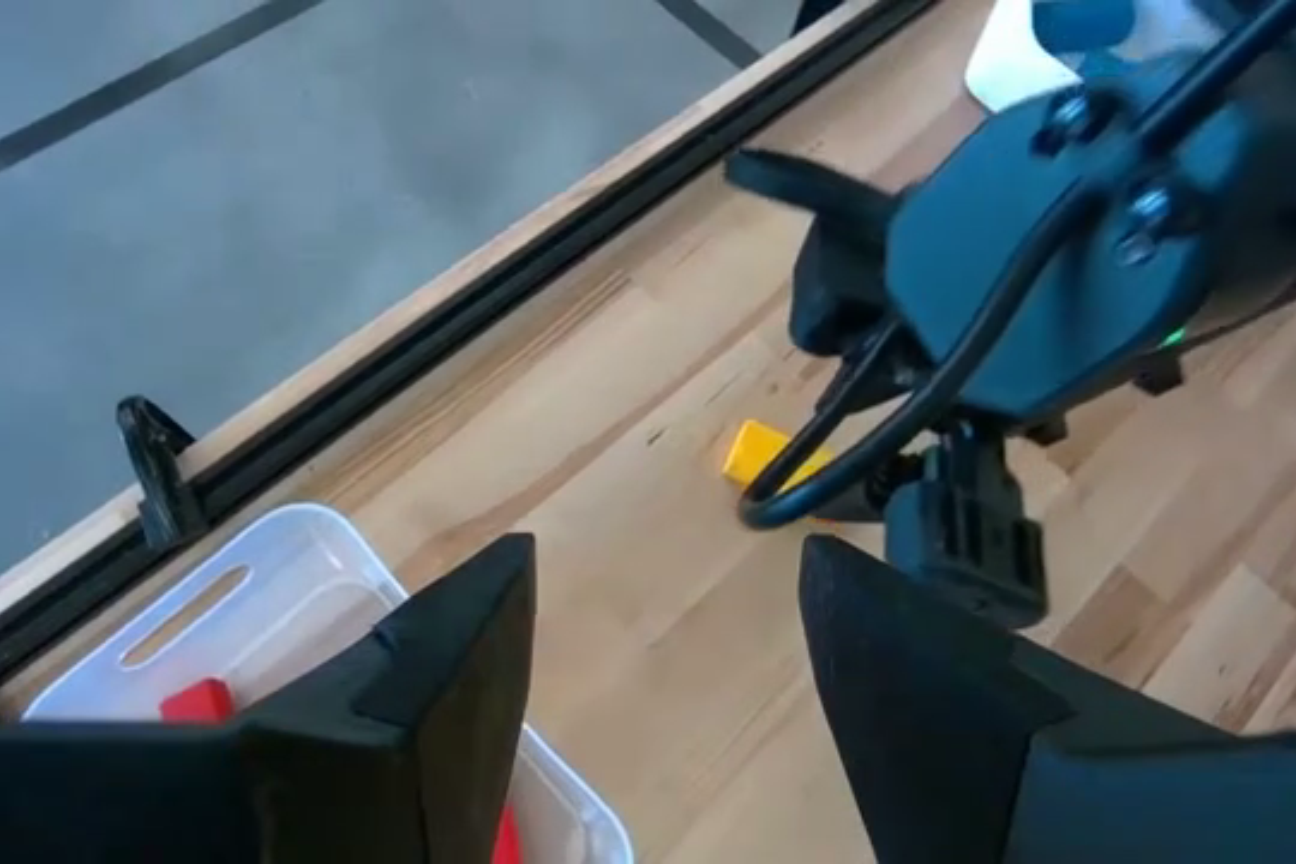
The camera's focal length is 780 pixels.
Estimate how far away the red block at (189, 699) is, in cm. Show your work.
True size ≈ 2.6 cm
Endpoints: (166, 699), (231, 699)
Size in pixels = 231 - 166 = 65 px
Depth = focal length * true size / size in pixels = 780 * 2.6 / 65 = 31.2 cm
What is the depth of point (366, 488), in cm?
39.5
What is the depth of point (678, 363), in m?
0.434
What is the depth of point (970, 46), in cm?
54.5
